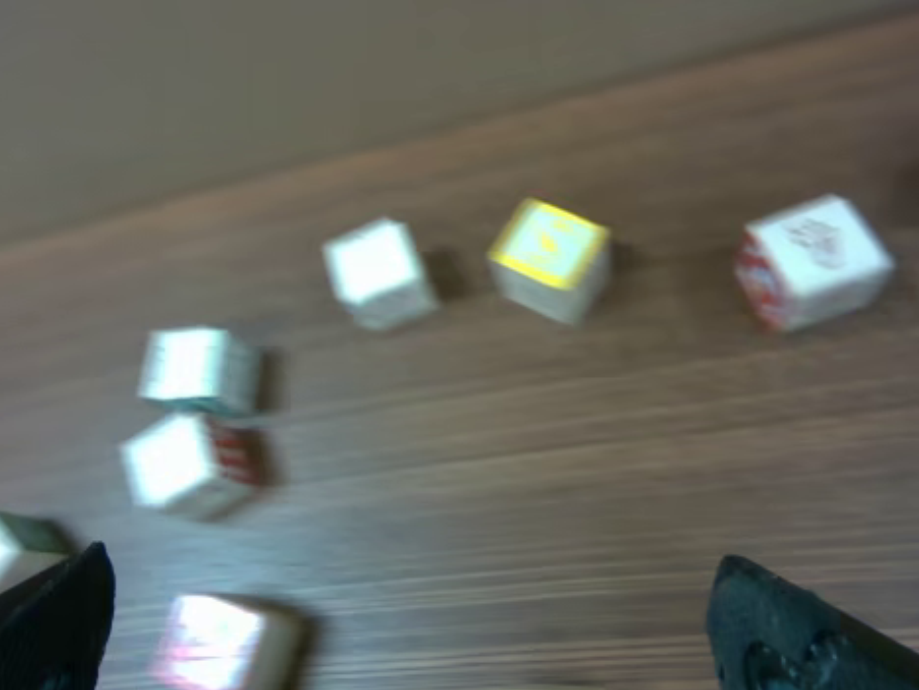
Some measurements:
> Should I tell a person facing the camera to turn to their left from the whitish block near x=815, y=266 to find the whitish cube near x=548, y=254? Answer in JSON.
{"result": "no"}
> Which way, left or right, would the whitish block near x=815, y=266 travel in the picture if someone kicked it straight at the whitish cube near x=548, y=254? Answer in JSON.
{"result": "left"}
